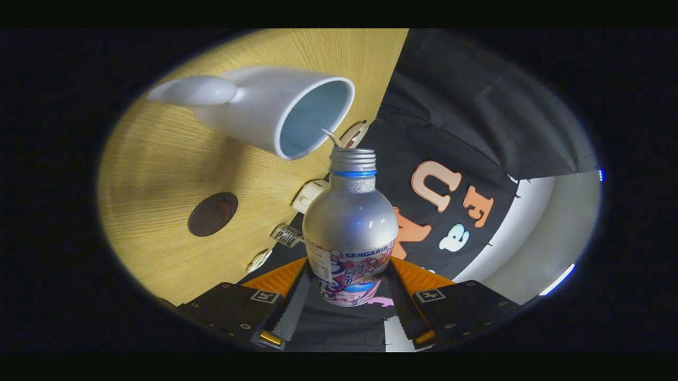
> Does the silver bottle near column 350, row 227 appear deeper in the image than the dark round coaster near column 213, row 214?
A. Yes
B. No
B.
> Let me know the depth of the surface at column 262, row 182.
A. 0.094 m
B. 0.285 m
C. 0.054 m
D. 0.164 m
B.
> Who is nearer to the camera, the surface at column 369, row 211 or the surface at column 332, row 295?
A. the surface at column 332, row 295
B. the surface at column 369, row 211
B.
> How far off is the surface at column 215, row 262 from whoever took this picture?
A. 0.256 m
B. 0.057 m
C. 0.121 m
A.
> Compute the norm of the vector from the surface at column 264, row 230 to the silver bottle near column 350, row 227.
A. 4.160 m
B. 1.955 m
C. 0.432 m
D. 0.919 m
C.
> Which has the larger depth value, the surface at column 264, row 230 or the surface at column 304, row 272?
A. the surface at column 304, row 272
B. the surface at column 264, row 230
B.
